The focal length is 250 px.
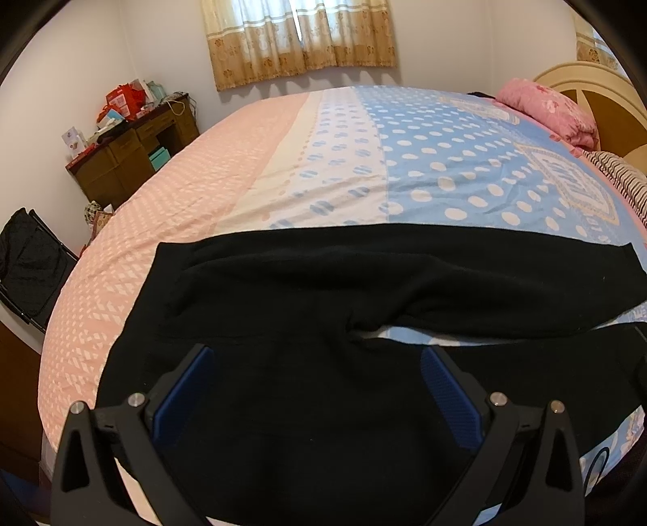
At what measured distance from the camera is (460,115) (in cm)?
58.4

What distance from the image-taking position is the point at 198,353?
0.326 ft

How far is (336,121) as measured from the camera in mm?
580

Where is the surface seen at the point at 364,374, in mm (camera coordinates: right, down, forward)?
(35, 72, 170)

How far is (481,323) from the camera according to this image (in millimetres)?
179

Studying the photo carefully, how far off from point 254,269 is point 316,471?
0.183m

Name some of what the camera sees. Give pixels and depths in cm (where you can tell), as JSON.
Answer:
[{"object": "black folding chair", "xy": [28, 263]}, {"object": "bed", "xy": [445, 162], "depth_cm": 36.8}, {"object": "brown desk", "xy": [130, 154], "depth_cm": 117.7}]

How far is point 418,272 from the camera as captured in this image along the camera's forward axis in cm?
20.9

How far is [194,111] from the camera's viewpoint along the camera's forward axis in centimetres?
175.9

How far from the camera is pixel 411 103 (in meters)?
0.692

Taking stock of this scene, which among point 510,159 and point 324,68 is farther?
point 324,68

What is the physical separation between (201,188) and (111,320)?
29.6 cm

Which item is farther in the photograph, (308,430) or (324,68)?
(324,68)

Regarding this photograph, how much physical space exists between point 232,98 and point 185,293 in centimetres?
228.0

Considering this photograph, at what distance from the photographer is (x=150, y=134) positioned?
133.6 cm

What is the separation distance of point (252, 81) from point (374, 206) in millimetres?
2081

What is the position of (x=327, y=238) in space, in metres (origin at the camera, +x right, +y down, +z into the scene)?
(0.013, -0.043, 0.272)

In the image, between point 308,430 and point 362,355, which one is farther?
point 362,355
